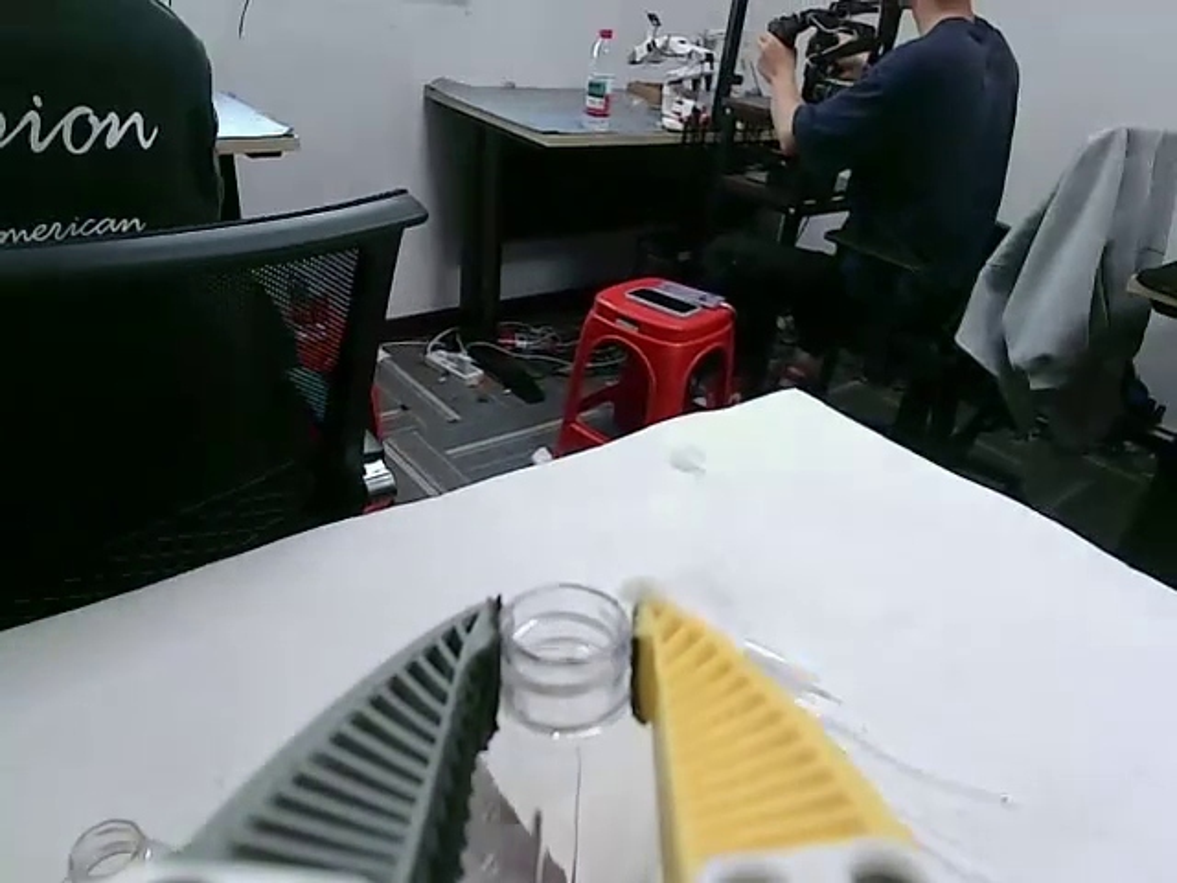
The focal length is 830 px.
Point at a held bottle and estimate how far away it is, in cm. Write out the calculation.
Pixel: (567, 653)
Endpoints: (502, 660), (629, 660)
Apparent size = 629 - 502 = 127 px
True size: about 2.0 cm
Distance = focal length * true size / apparent size = 830 * 2.0 / 127 = 13.1 cm
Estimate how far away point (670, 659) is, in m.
0.115
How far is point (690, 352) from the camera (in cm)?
176.5
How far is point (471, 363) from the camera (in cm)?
232.5
